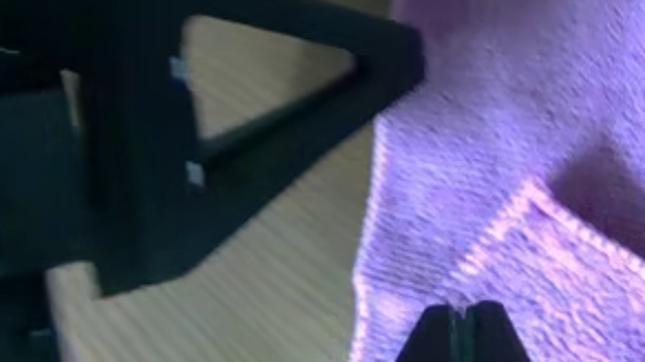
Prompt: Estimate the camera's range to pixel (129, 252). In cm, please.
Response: 14.3

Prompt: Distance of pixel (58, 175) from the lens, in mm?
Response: 123

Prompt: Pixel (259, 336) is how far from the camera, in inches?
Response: 9.3

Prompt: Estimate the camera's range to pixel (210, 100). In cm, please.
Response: 25.9

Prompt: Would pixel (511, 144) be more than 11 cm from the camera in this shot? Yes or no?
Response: Yes

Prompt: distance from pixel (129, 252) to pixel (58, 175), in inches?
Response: 1.0

